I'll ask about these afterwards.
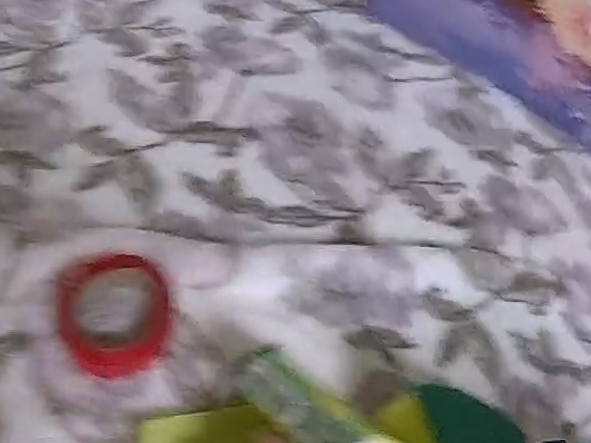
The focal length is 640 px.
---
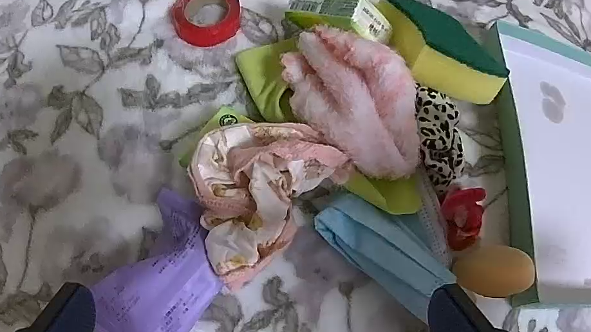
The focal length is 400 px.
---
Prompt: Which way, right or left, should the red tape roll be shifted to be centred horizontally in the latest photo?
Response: right

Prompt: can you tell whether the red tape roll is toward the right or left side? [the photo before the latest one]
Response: left

